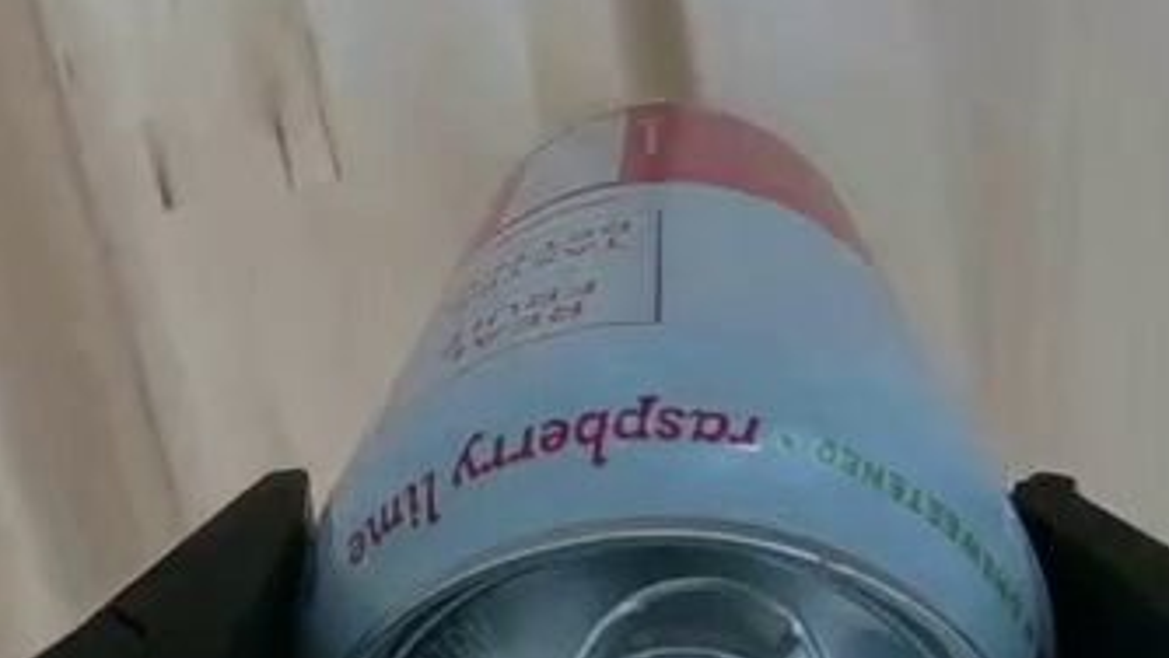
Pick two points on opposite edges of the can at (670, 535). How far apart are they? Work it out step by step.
Real size ~ 5.3 cm
Edge pixels: (320, 535), (1023, 535)
Size in the image = 1023 - 320 = 703 px
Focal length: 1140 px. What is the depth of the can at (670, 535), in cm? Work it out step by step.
Distance from the camera = focal length * real size / size in the image = 1140 * 5.3 / 703 = 8.6 cm
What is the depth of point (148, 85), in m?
0.233
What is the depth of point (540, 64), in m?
0.236
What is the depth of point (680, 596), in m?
0.081
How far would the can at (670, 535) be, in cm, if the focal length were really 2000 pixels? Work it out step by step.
Distance from the camera = focal length * real size / size in the image = 2000 * 5.3 / 703 = 15.1 cm
